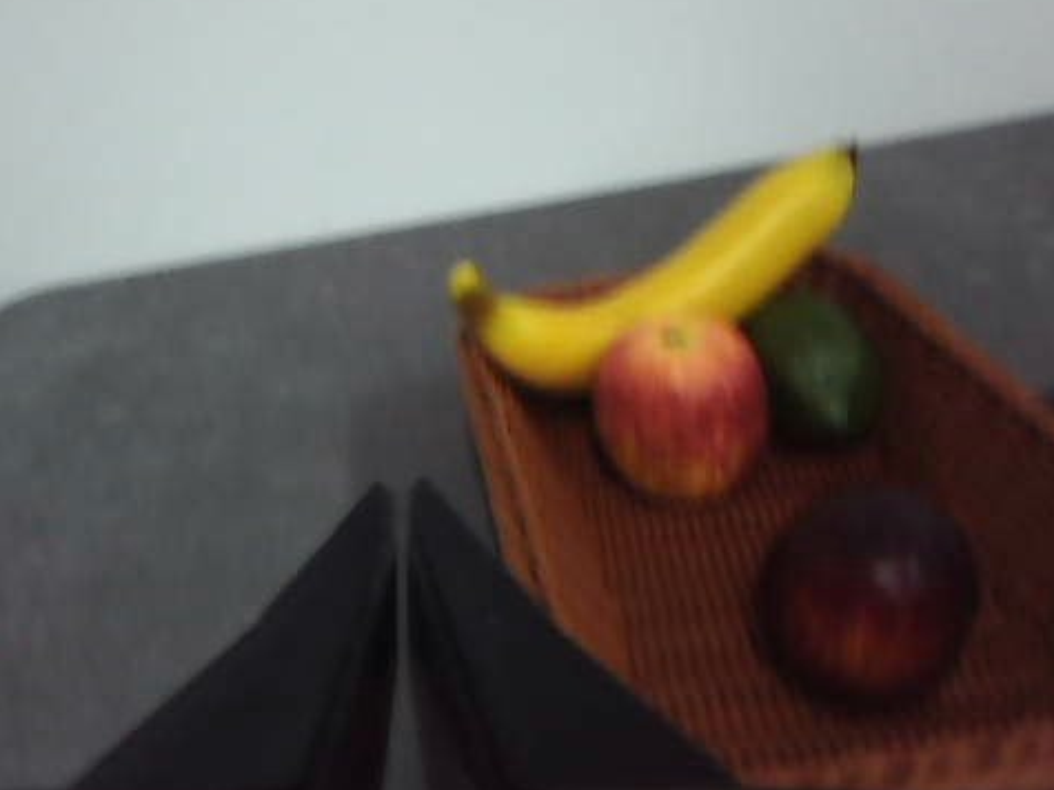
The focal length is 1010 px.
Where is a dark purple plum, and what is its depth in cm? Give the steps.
Location: (868, 595)
Endpoints: (865, 484), (865, 702)
Span in pixels = 702 - 484 = 218 px
True span ≈ 6.3 cm
Depth = focal length × true span / span in pixels = 1010 × 6.3 / 218 = 29.2 cm
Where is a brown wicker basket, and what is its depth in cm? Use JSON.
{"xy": [992, 447], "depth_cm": 36.4}
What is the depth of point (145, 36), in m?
0.69
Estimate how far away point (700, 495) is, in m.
0.40
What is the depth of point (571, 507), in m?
0.41
